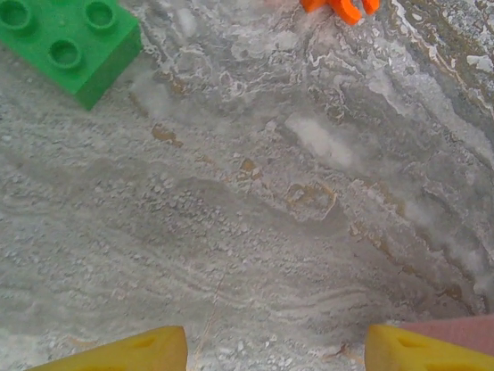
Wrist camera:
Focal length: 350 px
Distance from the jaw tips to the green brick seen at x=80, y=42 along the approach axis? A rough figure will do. Looks like 0.05 m.
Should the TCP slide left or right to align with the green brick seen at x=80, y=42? Confirmed: left.
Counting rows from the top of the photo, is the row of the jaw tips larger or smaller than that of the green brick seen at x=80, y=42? The row number is larger for the jaw tips.
